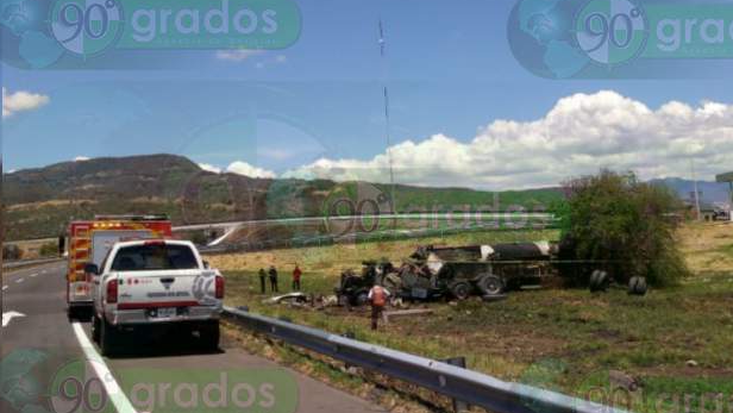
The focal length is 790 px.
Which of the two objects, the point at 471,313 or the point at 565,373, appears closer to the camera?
the point at 565,373

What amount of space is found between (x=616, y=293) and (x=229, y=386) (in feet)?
65.5

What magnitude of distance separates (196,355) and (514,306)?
12.4m

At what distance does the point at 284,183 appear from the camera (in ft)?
129

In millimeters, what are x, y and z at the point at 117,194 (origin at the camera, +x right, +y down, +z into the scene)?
(-18744, -889, 60571)

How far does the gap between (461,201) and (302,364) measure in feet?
93.3

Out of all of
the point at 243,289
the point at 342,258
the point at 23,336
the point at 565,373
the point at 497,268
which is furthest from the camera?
the point at 342,258

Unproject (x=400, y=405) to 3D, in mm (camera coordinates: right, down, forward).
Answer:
(377, 2201, 8758)

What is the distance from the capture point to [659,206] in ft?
97.3

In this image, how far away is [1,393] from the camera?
925 cm

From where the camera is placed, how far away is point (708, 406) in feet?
26.6

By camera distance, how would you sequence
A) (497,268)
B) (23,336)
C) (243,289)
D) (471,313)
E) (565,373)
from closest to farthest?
(565,373)
(23,336)
(471,313)
(497,268)
(243,289)

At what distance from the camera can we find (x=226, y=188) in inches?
1830

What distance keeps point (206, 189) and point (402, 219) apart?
1699 centimetres

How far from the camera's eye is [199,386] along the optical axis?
1024cm

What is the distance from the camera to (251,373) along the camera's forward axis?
1138cm

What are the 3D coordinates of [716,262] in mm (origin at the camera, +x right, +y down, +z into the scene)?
(16151, 2579, 35896)

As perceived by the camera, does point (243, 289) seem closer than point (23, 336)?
No

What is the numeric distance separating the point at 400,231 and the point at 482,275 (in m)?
11.9

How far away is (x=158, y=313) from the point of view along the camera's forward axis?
13.3 m

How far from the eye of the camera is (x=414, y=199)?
1491 inches

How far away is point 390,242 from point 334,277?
370cm

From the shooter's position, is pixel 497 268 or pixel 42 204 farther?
pixel 42 204
